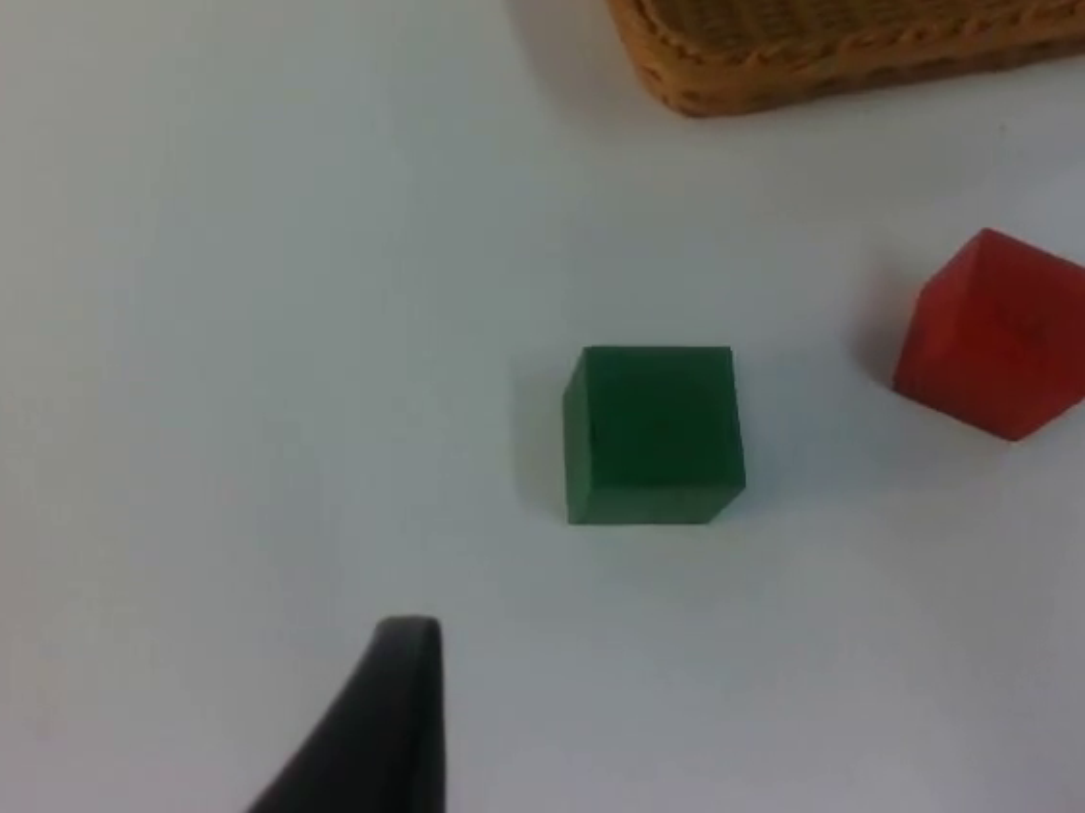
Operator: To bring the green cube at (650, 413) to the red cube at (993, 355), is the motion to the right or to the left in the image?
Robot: right
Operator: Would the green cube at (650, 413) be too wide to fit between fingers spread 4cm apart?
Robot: yes
